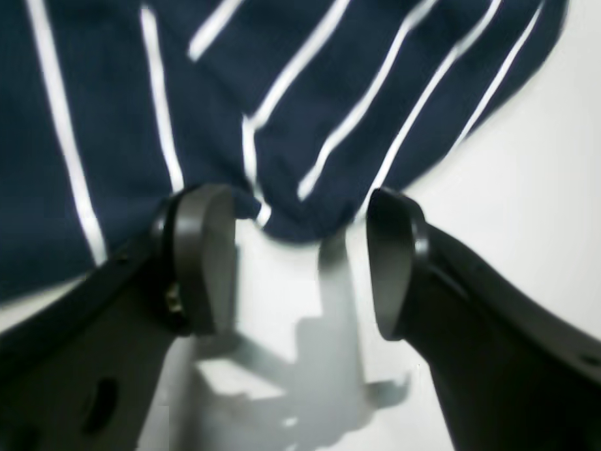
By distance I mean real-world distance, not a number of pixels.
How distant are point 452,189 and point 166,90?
124 mm

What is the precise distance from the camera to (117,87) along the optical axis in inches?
3.99

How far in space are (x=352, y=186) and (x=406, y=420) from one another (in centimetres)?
12.1

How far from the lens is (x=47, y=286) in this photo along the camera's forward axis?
0.329 ft

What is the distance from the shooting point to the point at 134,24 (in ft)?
0.33

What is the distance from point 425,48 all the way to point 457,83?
21 mm

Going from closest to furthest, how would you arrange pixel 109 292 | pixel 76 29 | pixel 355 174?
pixel 109 292
pixel 76 29
pixel 355 174

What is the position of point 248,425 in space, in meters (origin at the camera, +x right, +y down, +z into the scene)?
(-0.020, 0.075, 0.135)

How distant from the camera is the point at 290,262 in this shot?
0.13 metres

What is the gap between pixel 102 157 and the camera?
0.337 feet

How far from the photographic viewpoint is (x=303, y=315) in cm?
13.8

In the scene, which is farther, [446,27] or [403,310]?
[446,27]

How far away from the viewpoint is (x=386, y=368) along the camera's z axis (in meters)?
0.16

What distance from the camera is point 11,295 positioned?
0.318 ft

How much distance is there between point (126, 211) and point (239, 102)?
0.05m

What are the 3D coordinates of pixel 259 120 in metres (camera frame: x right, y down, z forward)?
(-0.014, -0.035, 0.118)

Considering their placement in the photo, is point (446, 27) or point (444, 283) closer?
point (444, 283)

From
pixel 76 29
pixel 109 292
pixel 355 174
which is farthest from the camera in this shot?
pixel 355 174

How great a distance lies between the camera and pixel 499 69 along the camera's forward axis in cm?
15.7

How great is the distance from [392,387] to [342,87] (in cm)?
13.2

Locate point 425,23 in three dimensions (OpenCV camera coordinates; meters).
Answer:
(0.048, -0.078, 0.138)

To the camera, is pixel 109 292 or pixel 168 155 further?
pixel 168 155

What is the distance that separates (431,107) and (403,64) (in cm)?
2.0
